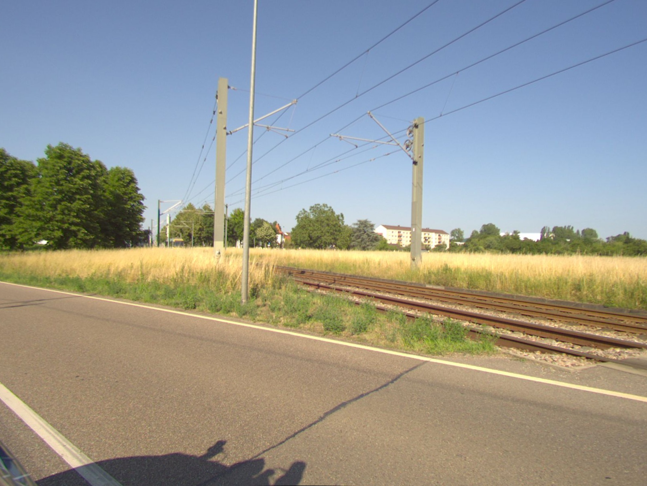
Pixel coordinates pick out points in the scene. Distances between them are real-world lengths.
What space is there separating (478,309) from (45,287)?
15.4m

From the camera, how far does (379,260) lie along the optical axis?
69.7ft

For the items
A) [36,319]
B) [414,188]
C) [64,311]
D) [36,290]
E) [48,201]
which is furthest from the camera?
[48,201]

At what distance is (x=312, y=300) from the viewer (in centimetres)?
887

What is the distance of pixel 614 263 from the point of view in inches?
538

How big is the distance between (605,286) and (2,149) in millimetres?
49648

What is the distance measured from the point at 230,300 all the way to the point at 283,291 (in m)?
1.53

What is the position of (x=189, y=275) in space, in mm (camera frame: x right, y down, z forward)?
(-4277, 1001, 12669)

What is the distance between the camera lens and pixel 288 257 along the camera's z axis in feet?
99.0

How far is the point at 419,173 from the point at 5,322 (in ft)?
52.1

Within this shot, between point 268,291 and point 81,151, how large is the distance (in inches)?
1474

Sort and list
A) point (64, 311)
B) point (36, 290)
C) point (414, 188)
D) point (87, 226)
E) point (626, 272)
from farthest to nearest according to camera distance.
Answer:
point (87, 226) → point (414, 188) → point (36, 290) → point (626, 272) → point (64, 311)

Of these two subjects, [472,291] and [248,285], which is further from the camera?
[472,291]

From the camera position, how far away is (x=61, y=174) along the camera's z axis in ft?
117

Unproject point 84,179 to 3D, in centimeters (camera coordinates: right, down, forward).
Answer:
(-2336, -607, 3859)

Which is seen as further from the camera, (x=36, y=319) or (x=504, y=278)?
(x=504, y=278)

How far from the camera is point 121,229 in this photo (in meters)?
43.2

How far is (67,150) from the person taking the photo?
3725cm

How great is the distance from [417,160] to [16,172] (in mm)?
39915

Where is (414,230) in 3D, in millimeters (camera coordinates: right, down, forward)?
(4127, -538, 18530)

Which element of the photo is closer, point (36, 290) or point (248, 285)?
point (248, 285)

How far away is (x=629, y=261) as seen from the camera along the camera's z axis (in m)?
12.1

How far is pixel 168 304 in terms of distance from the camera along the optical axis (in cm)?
978
